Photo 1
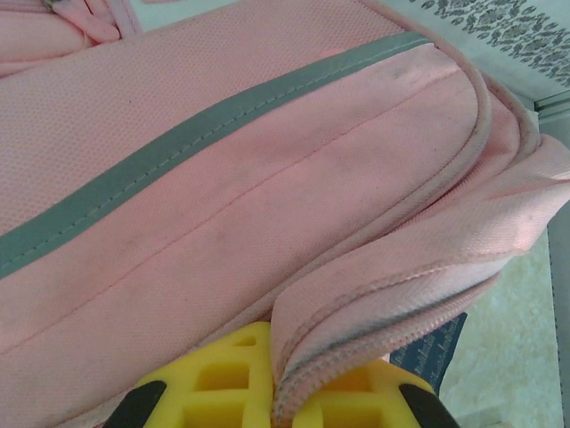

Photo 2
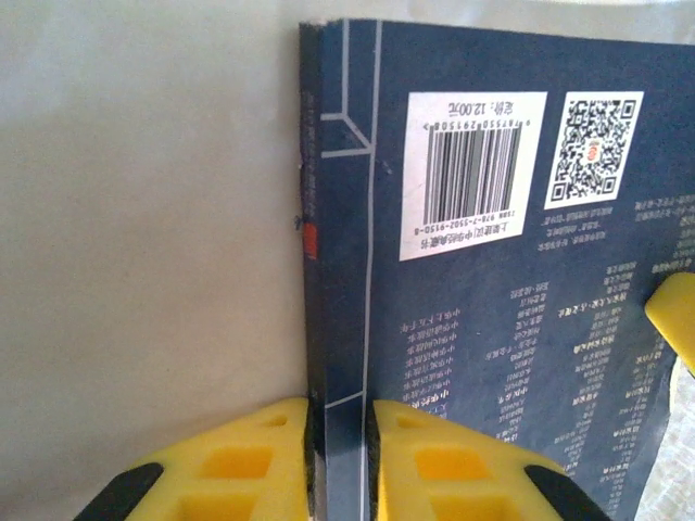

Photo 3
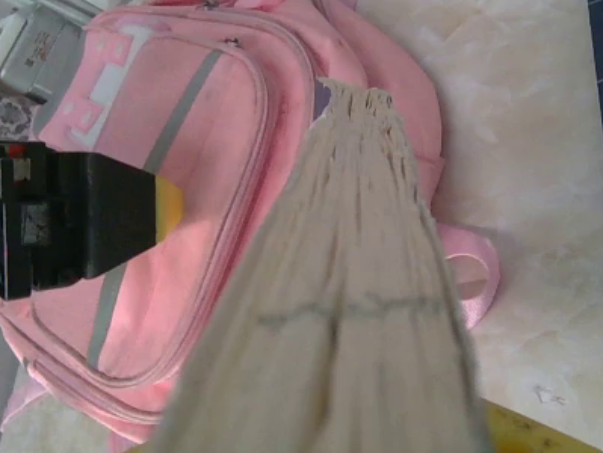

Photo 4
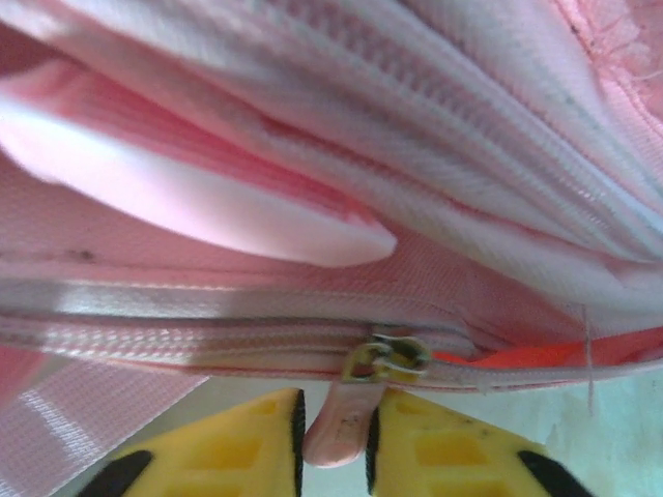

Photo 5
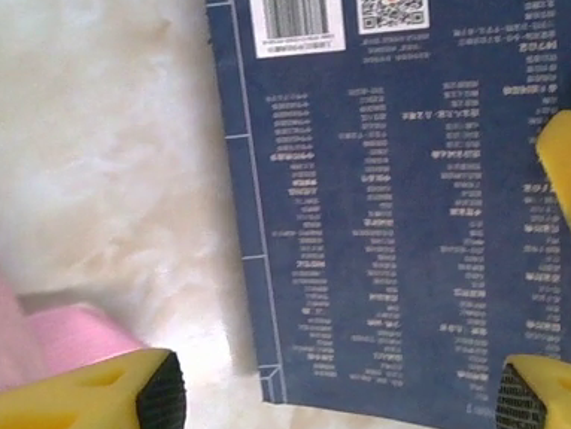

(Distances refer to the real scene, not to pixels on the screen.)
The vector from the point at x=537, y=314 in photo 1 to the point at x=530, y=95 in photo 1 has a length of 15.8 inches.
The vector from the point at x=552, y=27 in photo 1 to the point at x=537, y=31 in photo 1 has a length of 0.6 inches.
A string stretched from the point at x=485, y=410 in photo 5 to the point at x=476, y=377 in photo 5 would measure 0.6 inches.
